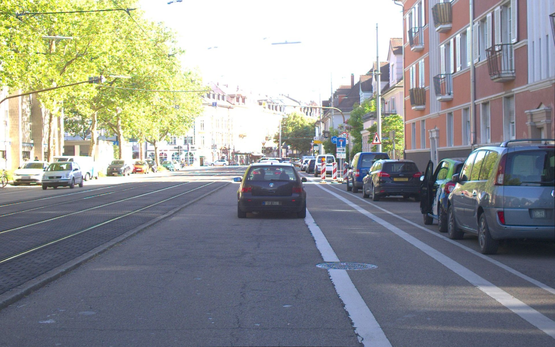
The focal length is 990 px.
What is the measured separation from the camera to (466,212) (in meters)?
17.4

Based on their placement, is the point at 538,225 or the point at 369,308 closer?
the point at 369,308

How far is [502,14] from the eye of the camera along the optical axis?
1382 inches

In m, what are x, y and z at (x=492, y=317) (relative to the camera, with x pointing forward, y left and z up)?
(9.59, -2.10, -1.42)

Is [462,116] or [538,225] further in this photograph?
[462,116]

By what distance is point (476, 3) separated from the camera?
39.7 metres

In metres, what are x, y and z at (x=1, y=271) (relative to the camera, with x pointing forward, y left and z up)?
(11.97, 3.31, -1.22)

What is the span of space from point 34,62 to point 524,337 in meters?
52.0

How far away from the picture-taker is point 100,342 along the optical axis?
26.8 ft

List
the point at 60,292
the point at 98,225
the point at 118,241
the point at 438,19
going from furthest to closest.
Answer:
the point at 438,19
the point at 98,225
the point at 118,241
the point at 60,292

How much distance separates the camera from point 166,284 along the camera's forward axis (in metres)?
11.7

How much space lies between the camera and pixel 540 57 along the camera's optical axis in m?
29.9

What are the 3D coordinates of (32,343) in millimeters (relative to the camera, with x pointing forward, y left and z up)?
(7993, 1963, -1391)

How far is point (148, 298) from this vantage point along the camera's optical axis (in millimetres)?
10716

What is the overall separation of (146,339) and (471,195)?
9.96m

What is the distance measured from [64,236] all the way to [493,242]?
7.38 meters

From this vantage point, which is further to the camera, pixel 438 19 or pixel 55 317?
pixel 438 19

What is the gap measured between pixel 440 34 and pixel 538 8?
62.9 feet

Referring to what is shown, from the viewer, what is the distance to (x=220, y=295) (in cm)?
1090

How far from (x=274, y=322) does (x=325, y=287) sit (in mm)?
2464

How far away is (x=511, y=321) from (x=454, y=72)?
36424 mm

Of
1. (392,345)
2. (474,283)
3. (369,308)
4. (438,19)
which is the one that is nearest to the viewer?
(392,345)

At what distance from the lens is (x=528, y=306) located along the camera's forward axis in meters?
10.4
